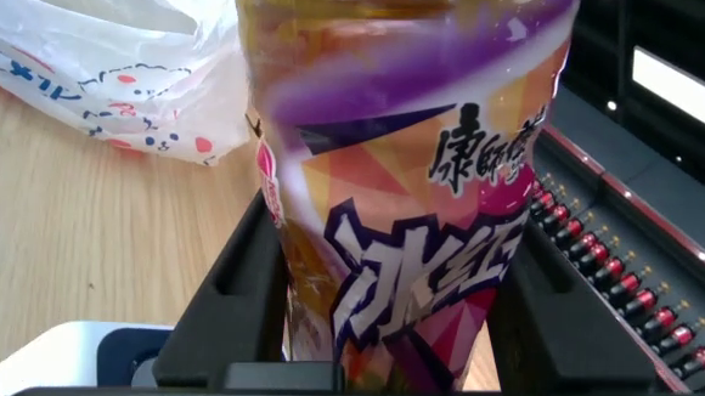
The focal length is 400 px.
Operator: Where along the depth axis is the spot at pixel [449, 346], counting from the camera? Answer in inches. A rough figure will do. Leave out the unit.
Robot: 3
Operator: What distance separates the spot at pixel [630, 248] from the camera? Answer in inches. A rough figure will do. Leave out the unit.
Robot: 62
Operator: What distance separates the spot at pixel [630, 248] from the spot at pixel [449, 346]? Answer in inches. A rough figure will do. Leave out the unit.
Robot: 72
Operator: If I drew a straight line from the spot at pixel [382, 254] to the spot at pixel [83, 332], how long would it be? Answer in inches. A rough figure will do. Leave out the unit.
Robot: 4
